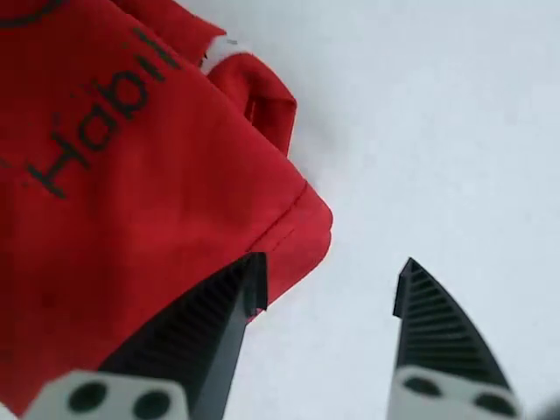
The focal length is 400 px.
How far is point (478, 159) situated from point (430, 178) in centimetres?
2.2

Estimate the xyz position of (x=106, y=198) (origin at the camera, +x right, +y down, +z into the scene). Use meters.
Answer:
(-0.060, -0.002, 0.141)

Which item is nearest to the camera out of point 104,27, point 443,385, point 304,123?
point 443,385

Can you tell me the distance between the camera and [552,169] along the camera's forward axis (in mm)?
178

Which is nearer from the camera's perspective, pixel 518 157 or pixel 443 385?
pixel 443 385

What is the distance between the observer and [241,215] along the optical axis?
14.5 centimetres

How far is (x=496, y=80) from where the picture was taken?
0.168m

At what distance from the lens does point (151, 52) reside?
0.445 ft

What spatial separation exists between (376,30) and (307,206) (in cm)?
7.7

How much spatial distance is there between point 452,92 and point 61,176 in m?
0.156

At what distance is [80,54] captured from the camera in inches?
5.28

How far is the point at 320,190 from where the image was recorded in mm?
169

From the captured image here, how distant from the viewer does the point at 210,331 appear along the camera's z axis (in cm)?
9.5

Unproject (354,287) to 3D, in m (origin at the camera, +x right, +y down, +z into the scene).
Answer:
(0.036, 0.037, 0.178)

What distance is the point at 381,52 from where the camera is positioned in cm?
16.1

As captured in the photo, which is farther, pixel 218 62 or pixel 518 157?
pixel 518 157

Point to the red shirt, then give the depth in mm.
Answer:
(131, 175), 141 mm

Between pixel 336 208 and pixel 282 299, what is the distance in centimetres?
4.7
